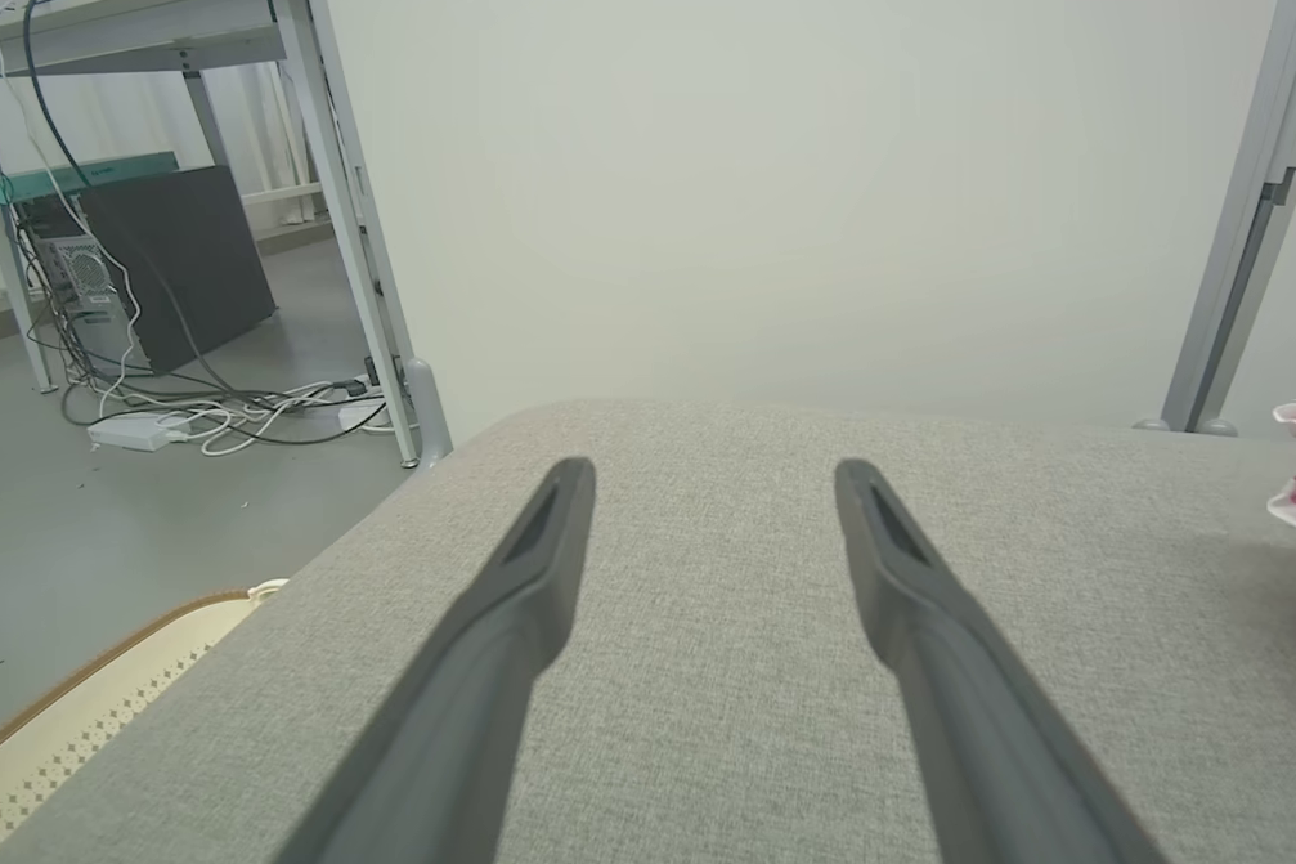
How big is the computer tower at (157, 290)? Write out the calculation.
True size ≈ 45.6 cm
Edge pixels: (121, 180), (182, 363)
Size in the image = √((182 − 121)² + (363 − 180)²) = 193 px
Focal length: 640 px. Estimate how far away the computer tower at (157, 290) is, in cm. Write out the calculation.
Distance = focal length × true size ÷ size in the image = 640 × 45.6 ÷ 193 = 151.2 cm
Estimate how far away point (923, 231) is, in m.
0.679
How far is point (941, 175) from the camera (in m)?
0.649
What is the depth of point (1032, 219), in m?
0.644
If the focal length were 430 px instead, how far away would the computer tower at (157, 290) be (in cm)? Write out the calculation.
Distance = focal length × true size ÷ size in the image = 430 × 45.6 ÷ 193 = 101.6 cm
